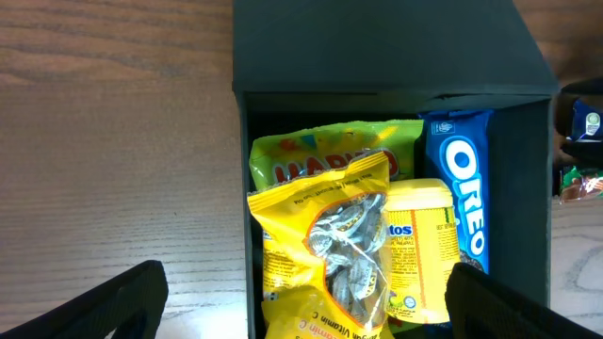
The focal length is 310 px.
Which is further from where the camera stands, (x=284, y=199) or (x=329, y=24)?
(x=329, y=24)

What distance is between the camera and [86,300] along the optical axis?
0.07 meters

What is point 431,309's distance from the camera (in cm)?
16.5

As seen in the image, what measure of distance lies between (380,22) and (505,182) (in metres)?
0.15

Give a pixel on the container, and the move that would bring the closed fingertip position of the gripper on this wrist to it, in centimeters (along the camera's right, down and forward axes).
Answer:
[377,42], offset (4.3, -10.7, 7.9)

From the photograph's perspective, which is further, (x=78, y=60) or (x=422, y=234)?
(x=78, y=60)

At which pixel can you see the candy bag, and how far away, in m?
(324, 235), 0.149 m

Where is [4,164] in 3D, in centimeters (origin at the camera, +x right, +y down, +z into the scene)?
(-21.2, -0.4, 21.4)

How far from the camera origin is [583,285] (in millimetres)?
301

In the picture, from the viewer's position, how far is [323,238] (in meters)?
0.15

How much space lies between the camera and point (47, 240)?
22.1 cm

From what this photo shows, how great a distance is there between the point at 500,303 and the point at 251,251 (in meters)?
0.12

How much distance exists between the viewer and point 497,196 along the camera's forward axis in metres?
0.23

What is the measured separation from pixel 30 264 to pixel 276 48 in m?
0.23

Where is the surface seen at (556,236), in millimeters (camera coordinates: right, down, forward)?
(244, 65, 293)

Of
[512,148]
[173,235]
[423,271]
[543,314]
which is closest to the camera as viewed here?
[543,314]

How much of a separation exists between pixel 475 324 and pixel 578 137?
274mm

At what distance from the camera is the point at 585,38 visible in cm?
28.8

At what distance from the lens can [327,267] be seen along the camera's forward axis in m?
0.15
